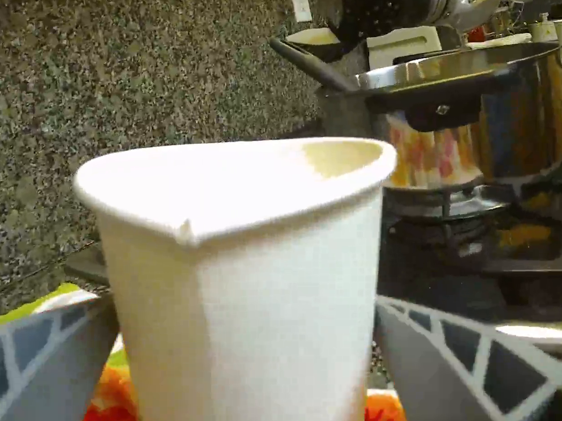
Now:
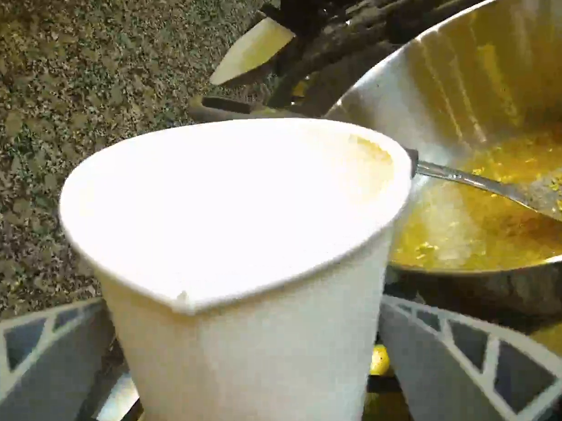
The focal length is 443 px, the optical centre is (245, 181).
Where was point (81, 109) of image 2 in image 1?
[176, 64]
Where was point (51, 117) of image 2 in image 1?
[157, 58]
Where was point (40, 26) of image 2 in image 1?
[174, 1]
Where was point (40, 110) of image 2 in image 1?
[152, 50]
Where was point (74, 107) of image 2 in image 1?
[173, 61]
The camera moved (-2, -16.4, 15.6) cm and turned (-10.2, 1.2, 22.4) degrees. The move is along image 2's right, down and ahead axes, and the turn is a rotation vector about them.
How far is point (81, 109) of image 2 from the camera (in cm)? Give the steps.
In image 1: (176, 64)
Lens distortion: small
Without the rotation = (176, 64) rotated by (10.2, -1.2, -22.4) degrees = (104, 16)
Shift in y = 16 - 109 = -93 px
Pixels from centre = 16 - 181 = -165 px
Depth = (focal length * move down - pixels from centre * move ahead) / shift = (443 * (-16.4) - (-165) * 15.6) / (-93) = (-7265.2 - (-2574)) / (-93) = -4691.2 / (-93) = 50.4 cm
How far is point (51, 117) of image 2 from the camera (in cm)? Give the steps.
In image 1: (157, 58)
Lens distortion: small
Without the rotation = (157, 58) rotated by (10.2, -1.2, -22.4) degrees = (83, 18)
Shift in y = 18 - 117 = -99 px
Pixels from centre = 18 - 181 = -163 px
Depth = (focal length * move down - pixels from centre * move ahead) / shift = (443 * (-16.4) - (-163) * 15.6) / (-99) = (-7265.2 - (-2542.8)) / (-99) = -4722.4 / (-99) = 47.7 cm
